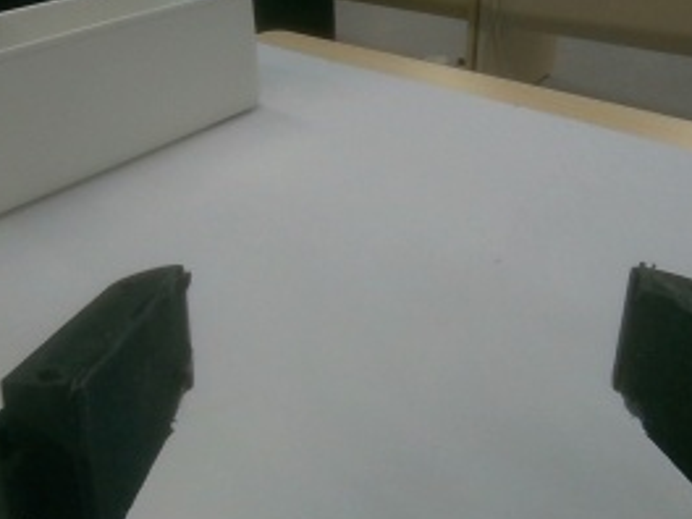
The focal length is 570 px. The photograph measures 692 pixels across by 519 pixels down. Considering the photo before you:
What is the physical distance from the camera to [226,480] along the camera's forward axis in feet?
0.682

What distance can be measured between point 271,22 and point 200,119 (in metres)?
0.963

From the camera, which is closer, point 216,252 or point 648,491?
point 648,491

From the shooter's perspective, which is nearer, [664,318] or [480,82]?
[664,318]

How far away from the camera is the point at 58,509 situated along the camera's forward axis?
2.59 inches

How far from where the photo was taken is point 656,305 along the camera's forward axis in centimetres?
8.5

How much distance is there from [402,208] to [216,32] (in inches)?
7.68

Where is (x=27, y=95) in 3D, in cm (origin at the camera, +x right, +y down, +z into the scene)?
(-18.8, -9.7, 33.7)

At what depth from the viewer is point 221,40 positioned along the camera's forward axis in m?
0.413

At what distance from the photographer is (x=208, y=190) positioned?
1.216 ft

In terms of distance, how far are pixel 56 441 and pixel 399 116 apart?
1.329ft

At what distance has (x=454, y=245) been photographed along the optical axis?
0.309 metres

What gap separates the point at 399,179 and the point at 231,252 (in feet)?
0.389

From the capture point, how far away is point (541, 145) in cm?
38.9

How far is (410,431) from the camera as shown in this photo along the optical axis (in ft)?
0.717

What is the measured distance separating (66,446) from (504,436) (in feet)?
0.596

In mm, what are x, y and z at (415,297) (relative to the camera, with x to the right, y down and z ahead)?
(34, 18, 277)

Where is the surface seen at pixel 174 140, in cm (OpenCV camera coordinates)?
(-12.8, -8.9, 42.5)

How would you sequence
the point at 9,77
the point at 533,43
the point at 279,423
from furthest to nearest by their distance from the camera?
the point at 533,43 → the point at 9,77 → the point at 279,423

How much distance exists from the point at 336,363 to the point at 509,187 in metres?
0.171

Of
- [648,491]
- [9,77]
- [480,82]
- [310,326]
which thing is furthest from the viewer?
[480,82]

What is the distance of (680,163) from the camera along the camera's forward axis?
14.07 inches

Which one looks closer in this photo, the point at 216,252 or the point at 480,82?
the point at 216,252
